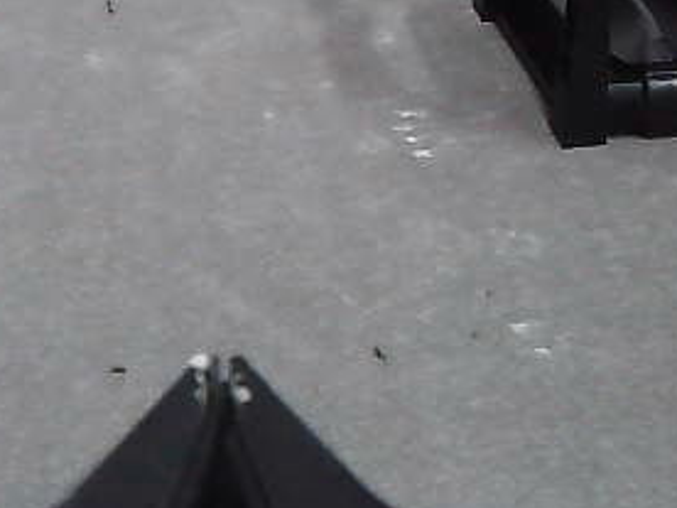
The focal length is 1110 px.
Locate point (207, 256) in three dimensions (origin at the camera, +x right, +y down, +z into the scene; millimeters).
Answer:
(-41, 1, 348)

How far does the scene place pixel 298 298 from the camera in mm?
334

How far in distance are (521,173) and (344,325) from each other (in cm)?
10.2

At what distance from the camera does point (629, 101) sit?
1.324 feet

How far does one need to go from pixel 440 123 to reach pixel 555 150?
0.140ft

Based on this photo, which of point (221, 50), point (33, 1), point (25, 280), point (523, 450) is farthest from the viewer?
point (33, 1)

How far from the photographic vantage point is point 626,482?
283 millimetres

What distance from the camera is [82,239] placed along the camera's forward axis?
1.162ft

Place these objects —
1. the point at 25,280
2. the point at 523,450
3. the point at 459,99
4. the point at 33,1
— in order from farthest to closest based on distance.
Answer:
1. the point at 33,1
2. the point at 459,99
3. the point at 25,280
4. the point at 523,450

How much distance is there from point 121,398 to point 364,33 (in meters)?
0.23

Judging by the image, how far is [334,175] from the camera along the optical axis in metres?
0.39

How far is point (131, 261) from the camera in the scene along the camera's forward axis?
1.136 feet

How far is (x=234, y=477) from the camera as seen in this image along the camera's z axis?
0.348 feet

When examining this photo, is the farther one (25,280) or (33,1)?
(33,1)

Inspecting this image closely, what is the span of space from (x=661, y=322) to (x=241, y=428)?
0.788 feet

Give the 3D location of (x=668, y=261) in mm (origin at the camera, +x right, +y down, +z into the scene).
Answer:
(99, 2, 353)

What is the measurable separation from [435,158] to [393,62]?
2.93 inches

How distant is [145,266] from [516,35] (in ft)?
0.66

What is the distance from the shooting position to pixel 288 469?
10.2 cm

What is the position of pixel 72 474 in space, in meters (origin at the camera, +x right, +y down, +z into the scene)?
(-0.066, 0.055, 0.278)

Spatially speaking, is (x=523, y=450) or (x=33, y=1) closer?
(x=523, y=450)

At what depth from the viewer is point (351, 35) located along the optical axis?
1.557ft

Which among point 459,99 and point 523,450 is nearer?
point 523,450
